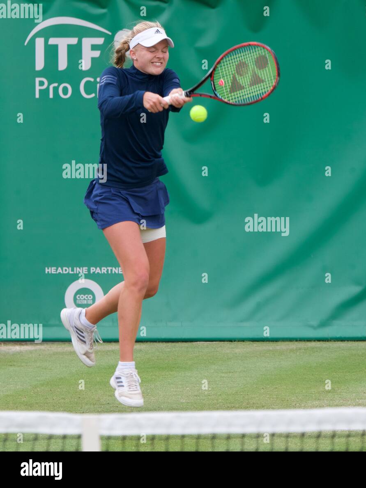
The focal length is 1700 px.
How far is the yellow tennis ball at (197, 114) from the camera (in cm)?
868.0
